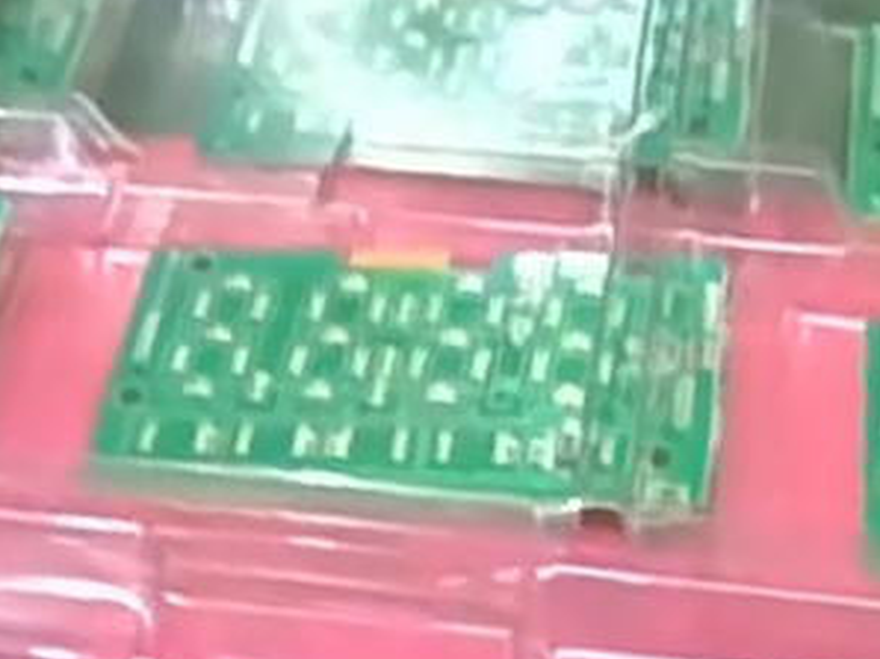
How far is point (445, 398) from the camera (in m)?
0.299
